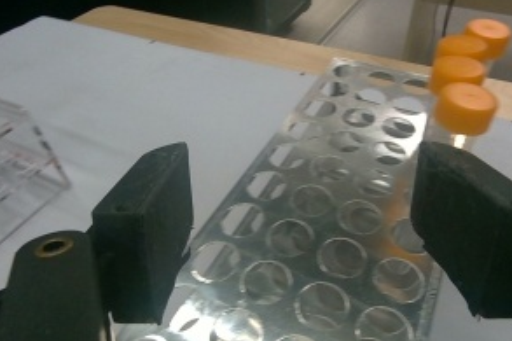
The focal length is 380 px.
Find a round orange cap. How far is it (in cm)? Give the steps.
Pixel: (455, 69)
Edge pixels: (430, 77), (482, 65)
Size in the image = √((482 − 430)² + (77 − 65)²) = 53 px
Real size ≈ 2.1 cm
Depth = focal length × real size ÷ size in the image = 380 × 2.1 ÷ 53 = 15.1 cm
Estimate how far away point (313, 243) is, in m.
0.16
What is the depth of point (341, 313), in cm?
13.9
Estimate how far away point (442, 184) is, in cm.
9.0
